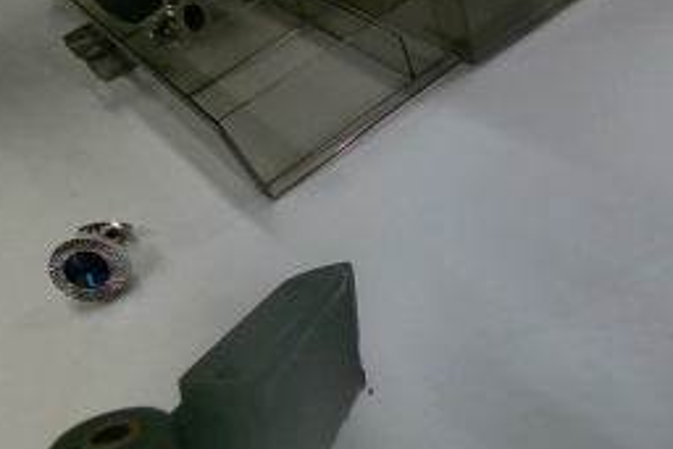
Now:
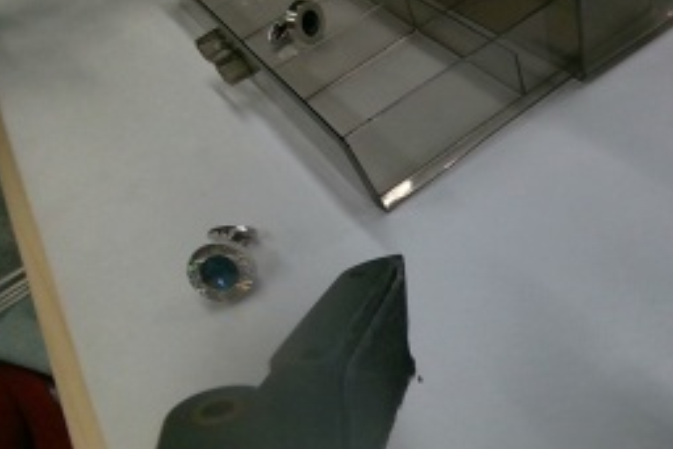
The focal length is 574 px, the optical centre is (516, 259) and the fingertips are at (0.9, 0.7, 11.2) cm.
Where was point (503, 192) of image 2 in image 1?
[394, 175]
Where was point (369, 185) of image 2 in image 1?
[254, 174]
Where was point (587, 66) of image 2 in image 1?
[475, 50]
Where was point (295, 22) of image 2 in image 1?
[176, 16]
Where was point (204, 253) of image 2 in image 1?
[68, 249]
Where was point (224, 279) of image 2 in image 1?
[93, 277]
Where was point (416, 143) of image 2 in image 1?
[304, 131]
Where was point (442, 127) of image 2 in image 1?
[330, 113]
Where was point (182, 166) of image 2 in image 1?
[50, 167]
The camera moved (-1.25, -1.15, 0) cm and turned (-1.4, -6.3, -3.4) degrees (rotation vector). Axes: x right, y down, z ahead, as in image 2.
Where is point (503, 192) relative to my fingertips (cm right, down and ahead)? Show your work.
Match in image 1: (394, 175)
Lens distortion: small
Corrected for the turn = (394, 175) rotated by (1.4, 6.3, 3.4) degrees = (464, 157)
Disparity in x = 464 − 503 = -39 px
Pixels from centre = 464 − 516 = -52 px
Depth = (focal length × move right − pixels from centre × move ahead) / disparity = (574 × (-1.25) − (-52) × 0) / (-39) = (-717.5 − 0) / (-39) = -717.5 / (-39) = 18.4 cm
Right of the camera = (x − centre x) × depth / focal length = (503 − 516) × 18.4 / 574 = -0.4 cm
Down from the camera = (y − centre y) × depth / focal length = (192 − 259) × 18.4 / 574 = -2.1 cm
Offset = (right, down, depth) − fingertips = (-0.4, -2.1, 18.4) − (0.9, 0.7, 11.2) = (-1.3, -2.8, 7.2) cm
Between the fingers? no
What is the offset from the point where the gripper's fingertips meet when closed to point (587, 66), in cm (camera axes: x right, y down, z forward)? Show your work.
Match in image 1: (475, 50)
Lens distortion: small
Corrected for the turn = (475, 50) rotated by (1.4, 6.3, 3.4) degrees = (551, 34)
Disparity in x = 551 − 587 = -36 px
Pixels from centre = 551 − 516 = 35 px
Depth = (focal length × move right − pixels from centre × move ahead) / disparity = (574 × (-1.25) − 35 × 0) / (-36) = (-717.5 − 0) / (-36) = -717.5 / (-36) = 19.9 cm
Right of the camera = (x − centre x) × depth / focal length = (587 − 516) × 19.9 / 574 = 2.5 cm
Down from the camera = (y − centre y) × depth / focal length = (66 − 259) × 19.9 / 574 = -6.7 cm
Offset = (right, down, depth) − fingertips = (2.5, -6.7, 19.9) − (0.9, 0.7, 11.2) = (1.6, -7.4, 8.7) cm
Between the fingers? no
